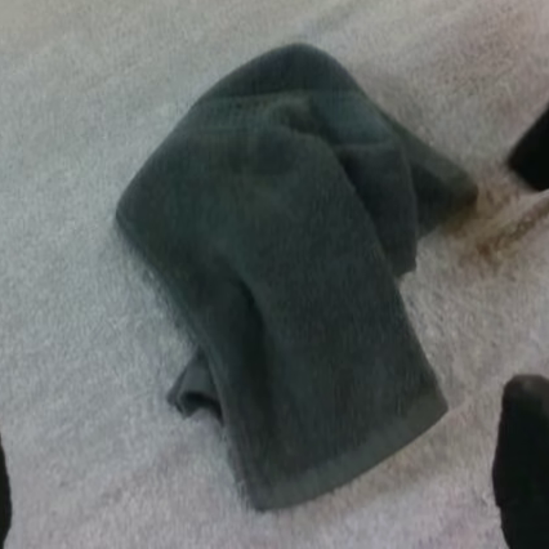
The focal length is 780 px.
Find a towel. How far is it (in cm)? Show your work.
Pixel: (279, 213)
Opposite edges: (188, 111), (426, 429)
Span in the image = √((426 - 188)² + (429 - 111)²) = 397 px
Real span ≈ 21.4 cm
Distance from the camera = focal length × real span / span in the image = 780 × 21.4 / 397 = 42.0 cm
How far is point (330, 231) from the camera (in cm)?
38.4
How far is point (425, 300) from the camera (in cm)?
41.1
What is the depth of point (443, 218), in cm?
43.3
